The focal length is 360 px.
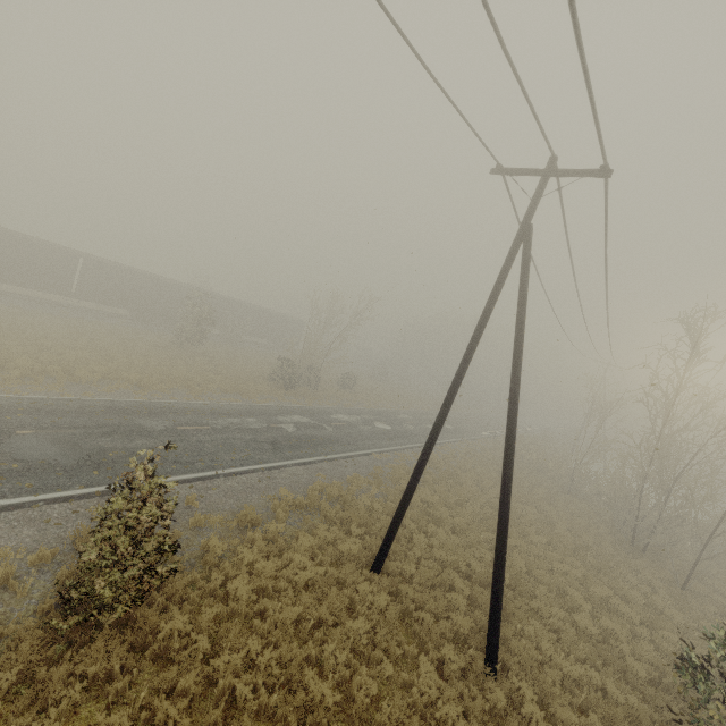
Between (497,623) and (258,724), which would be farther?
(497,623)

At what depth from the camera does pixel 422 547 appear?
1265cm

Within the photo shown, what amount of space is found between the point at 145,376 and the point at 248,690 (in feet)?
61.1

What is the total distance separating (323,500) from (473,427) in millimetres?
31424

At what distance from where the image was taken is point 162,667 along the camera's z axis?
655 centimetres

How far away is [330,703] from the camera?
20.8 feet

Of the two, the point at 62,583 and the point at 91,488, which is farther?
the point at 91,488

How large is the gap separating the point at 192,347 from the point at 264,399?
1449 cm

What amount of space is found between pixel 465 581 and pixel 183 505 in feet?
30.0

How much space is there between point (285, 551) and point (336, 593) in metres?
2.30

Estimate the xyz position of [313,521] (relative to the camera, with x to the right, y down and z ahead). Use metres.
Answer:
(-1.70, 5.45, 12.51)

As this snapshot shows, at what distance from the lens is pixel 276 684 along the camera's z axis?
22.0ft

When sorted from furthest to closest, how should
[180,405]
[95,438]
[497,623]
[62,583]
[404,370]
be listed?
[404,370] > [180,405] > [95,438] > [497,623] > [62,583]

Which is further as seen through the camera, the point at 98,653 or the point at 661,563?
the point at 661,563

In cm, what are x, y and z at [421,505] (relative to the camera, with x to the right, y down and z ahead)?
(258, 628, 1600)

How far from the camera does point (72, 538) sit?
7984 mm

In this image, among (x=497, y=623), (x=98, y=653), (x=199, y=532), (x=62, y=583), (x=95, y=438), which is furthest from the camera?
(x=95, y=438)

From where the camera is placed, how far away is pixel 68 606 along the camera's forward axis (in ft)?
22.1

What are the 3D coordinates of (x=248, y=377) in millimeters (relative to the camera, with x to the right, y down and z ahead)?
(-9255, 1151, 29469)

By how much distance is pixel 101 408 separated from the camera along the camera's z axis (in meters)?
15.0

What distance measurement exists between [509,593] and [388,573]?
4.13 meters

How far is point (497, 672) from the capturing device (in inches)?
331
